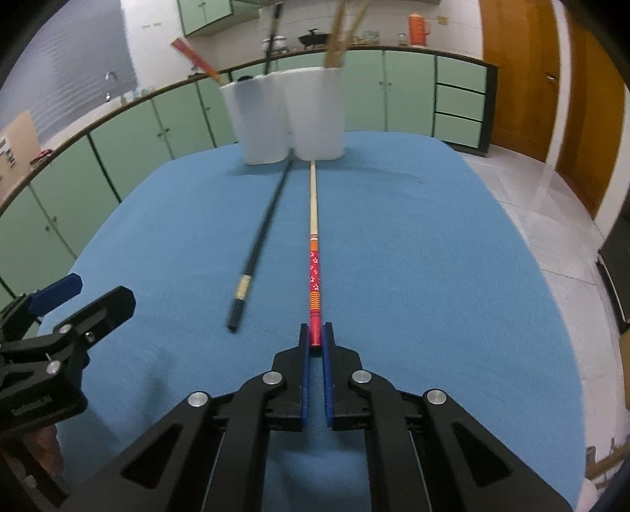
The depth of point (x=407, y=215) is 19.3 cm.
Looking at point (x=183, y=245) and point (x=130, y=134), the camera sits closer to point (x=183, y=245).
From the lens, point (x=499, y=124) is about 146.1 cm away.
